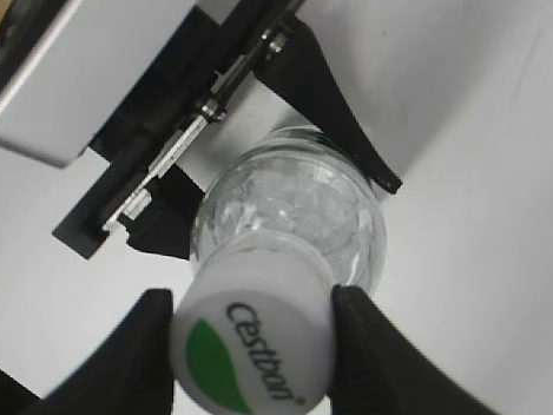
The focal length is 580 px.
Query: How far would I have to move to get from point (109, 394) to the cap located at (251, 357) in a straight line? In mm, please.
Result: Around 29 mm, point to point.
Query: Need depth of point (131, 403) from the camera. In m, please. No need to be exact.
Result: 0.08 m.
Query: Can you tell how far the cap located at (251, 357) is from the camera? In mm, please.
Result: I'd estimate 102 mm.
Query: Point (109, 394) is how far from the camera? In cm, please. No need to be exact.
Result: Looks like 8 cm.
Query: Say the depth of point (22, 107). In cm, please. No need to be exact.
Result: Roughly 13 cm from the viewpoint.
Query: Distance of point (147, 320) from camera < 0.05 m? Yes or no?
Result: no
